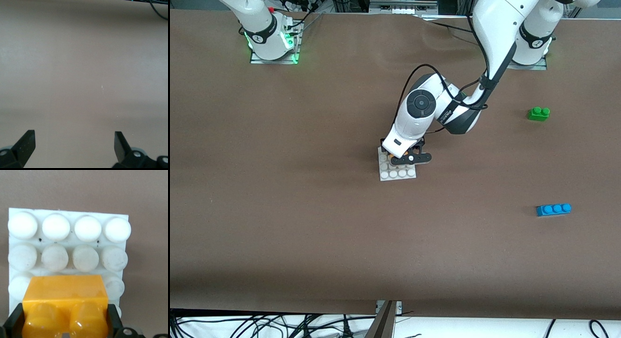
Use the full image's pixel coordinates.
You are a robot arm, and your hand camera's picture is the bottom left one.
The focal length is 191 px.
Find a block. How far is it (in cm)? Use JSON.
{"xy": [66, 309], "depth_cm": 13.8}
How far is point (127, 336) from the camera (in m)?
0.108
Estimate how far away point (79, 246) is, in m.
0.200
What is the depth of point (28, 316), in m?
0.130
